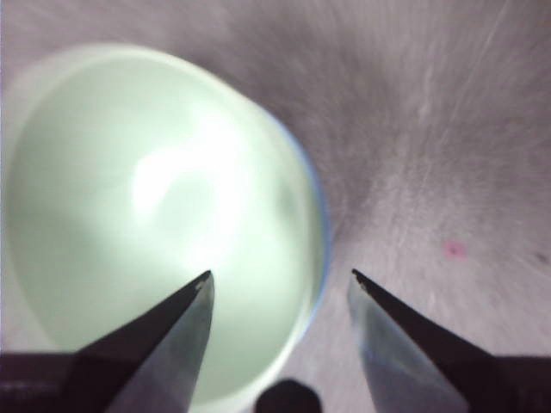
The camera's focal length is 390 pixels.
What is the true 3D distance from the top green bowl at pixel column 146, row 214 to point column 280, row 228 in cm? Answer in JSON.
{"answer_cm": 7.7}
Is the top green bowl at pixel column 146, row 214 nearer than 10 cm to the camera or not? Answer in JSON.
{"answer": false}
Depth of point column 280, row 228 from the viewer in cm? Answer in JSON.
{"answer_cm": 19.6}
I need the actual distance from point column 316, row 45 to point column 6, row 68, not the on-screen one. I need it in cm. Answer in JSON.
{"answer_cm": 22.2}
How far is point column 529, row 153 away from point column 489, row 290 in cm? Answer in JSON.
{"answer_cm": 6.6}
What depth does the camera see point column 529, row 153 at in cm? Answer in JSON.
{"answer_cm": 17.8}
